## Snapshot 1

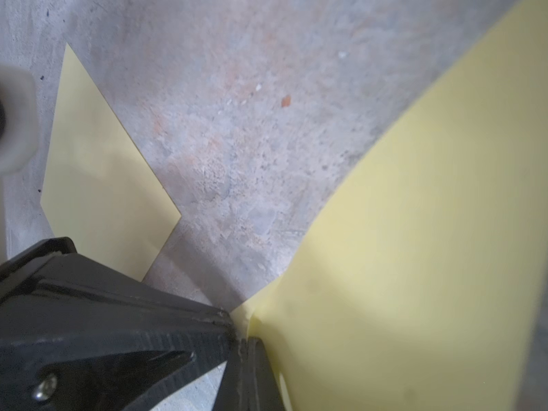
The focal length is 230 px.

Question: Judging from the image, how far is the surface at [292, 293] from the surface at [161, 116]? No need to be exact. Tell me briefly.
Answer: Approximately 4 inches.

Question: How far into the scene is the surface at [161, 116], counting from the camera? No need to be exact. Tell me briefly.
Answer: It's about 4 inches away.

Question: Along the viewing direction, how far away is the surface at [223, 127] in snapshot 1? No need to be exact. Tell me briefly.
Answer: Its depth is about 4 inches.

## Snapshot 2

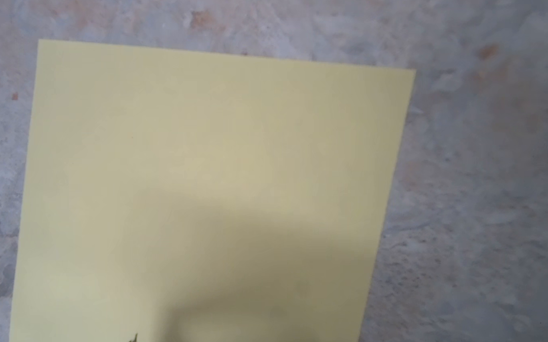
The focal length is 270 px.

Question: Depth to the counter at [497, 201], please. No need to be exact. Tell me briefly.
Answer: Somewhere near 4 inches.

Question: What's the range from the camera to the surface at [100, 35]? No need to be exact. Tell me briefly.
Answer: The camera is 4 inches from the surface at [100, 35].

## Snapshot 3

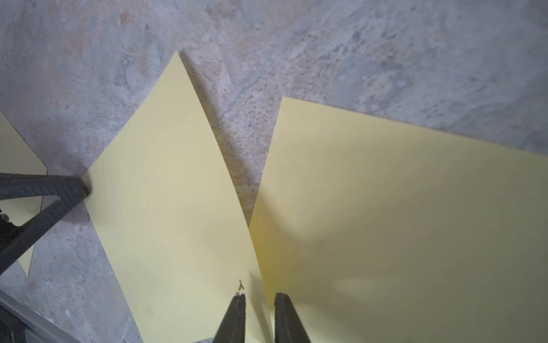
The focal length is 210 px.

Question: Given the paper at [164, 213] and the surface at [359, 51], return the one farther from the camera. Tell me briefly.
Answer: It's the paper at [164, 213].

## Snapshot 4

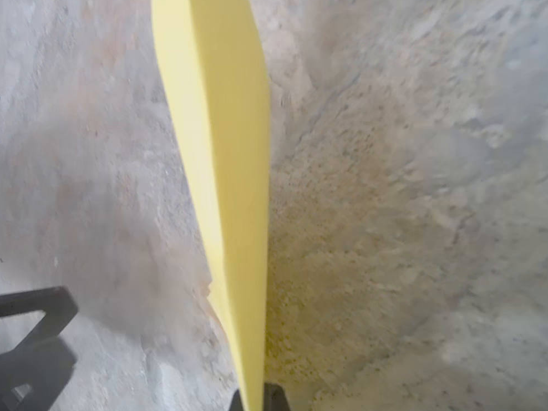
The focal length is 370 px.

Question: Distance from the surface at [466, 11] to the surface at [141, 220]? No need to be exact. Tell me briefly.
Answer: About 7 inches apart.

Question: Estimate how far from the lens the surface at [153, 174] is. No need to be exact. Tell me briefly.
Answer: About 7 inches.

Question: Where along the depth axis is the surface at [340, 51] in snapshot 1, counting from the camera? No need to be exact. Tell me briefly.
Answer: It's 3 inches away.

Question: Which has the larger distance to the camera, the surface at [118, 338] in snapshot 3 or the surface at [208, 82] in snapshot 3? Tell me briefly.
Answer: It would be the surface at [118, 338] in snapshot 3.

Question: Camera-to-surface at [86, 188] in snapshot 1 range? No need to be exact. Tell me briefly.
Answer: The surface at [86, 188] in snapshot 1 sits about 6 inches away.

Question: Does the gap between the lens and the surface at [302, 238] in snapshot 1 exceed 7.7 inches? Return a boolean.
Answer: False

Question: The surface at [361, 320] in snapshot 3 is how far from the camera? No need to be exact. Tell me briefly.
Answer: It's 4 inches away.

